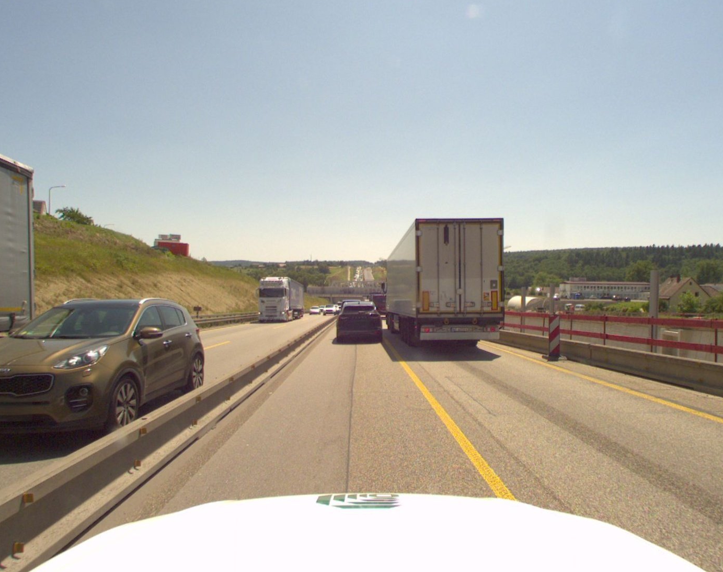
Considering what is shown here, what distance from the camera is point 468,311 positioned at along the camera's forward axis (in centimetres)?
1444

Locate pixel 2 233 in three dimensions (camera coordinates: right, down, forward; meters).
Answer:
(-6.01, -0.87, 8.40)

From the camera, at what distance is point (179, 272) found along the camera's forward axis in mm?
59620

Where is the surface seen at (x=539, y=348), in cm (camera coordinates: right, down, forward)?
(538, 187, 1537)

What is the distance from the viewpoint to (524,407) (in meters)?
7.21

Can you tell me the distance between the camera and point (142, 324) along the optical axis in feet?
25.0

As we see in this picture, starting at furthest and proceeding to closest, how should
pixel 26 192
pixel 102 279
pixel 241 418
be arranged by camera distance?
pixel 102 279 → pixel 26 192 → pixel 241 418

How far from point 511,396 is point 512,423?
176 cm

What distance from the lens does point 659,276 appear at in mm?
19089

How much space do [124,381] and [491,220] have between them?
37.2 ft

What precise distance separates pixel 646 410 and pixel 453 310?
25.8ft

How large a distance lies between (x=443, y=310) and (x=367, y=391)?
258 inches

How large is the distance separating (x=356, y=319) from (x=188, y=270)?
5115cm

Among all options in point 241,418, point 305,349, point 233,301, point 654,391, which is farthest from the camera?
point 233,301

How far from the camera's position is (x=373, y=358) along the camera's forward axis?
45.7ft

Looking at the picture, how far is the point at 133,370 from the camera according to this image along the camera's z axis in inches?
243

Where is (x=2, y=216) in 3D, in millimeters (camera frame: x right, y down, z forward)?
(-6022, -1146, 8424)

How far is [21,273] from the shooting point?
348 inches

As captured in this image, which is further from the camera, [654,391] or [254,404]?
[654,391]

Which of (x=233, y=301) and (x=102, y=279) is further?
(x=233, y=301)

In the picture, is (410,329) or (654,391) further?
(410,329)

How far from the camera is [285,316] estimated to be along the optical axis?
44594 mm

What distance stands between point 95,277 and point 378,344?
25470mm
